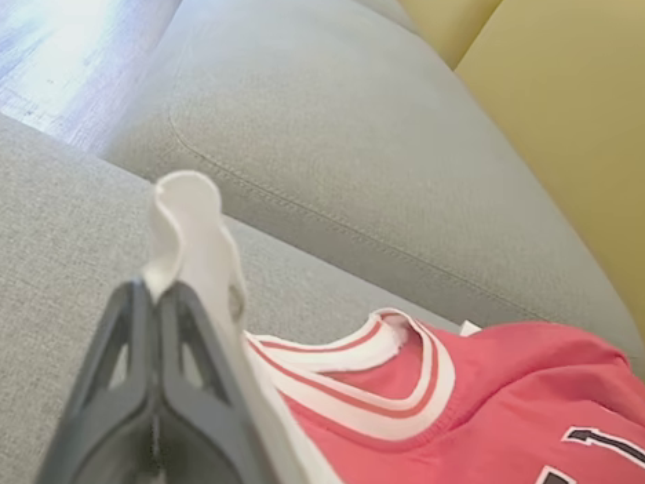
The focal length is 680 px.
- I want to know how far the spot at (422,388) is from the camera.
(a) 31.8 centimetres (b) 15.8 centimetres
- a
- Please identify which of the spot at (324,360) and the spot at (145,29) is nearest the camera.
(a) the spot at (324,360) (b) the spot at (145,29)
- a
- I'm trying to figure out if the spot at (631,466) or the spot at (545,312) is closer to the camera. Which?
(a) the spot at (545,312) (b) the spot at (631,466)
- b
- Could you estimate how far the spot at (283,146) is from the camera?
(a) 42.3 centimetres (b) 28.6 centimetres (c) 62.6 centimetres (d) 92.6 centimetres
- c
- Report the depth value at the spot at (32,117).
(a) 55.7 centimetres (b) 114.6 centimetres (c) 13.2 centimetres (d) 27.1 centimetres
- b
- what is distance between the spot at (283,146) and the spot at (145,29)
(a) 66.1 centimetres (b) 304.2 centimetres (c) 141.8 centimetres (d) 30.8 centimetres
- c
